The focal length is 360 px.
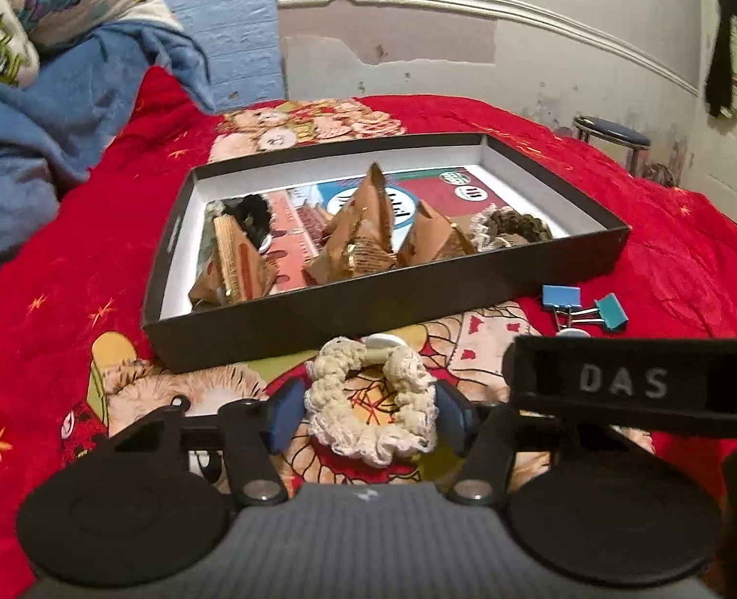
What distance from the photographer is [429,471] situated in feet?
0.444

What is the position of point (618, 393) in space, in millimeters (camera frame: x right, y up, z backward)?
(61, -23, -71)

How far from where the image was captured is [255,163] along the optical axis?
323 millimetres

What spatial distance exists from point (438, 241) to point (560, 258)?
0.084 metres

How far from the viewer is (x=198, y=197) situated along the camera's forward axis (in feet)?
1.017

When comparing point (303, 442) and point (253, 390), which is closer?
point (303, 442)

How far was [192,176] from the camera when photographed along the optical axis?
30.3cm

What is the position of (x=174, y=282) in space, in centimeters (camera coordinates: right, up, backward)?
(-12.6, 1.1, -21.2)

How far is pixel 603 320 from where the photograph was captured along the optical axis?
0.195 m

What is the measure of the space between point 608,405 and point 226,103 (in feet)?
3.456

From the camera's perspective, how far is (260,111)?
0.593m

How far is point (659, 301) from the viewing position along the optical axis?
8.20 inches

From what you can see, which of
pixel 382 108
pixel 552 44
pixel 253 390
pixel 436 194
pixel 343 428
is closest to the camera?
pixel 343 428

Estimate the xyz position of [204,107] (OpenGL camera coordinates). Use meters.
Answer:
(-0.348, 0.407, -0.630)

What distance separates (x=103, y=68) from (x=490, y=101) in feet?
3.888

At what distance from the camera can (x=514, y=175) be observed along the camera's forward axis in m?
0.339

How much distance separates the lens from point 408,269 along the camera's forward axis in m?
0.175

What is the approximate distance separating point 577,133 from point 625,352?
1.280 meters

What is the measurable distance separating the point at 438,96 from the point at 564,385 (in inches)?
31.19

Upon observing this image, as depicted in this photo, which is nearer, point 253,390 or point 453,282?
point 253,390

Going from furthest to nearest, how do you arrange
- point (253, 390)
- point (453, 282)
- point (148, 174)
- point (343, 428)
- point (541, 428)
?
point (148, 174), point (453, 282), point (253, 390), point (343, 428), point (541, 428)

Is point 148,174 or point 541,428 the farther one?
point 148,174

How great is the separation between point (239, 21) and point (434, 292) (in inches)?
38.32
